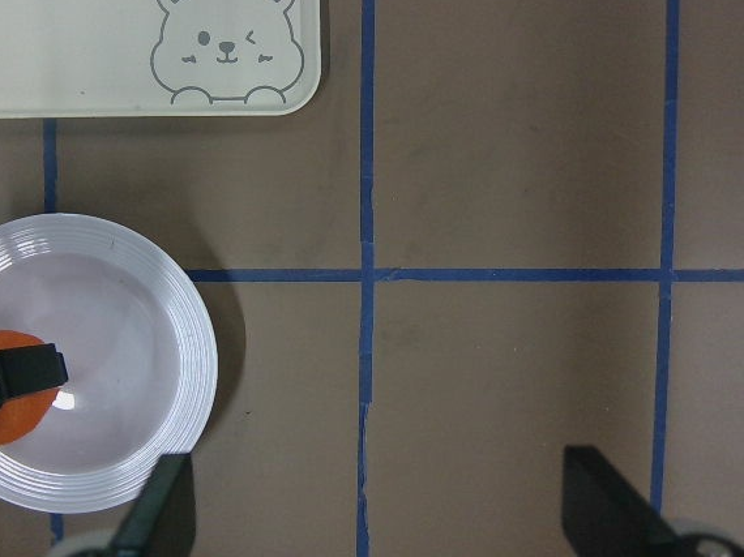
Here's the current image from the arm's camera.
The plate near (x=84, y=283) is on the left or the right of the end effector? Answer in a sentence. To bring the tool in line with the plate near (x=84, y=283), nudge it left.
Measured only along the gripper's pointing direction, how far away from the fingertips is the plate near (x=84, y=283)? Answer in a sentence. The fingertips would draw even with the plate near (x=84, y=283) after a forward move of 29.9 cm.
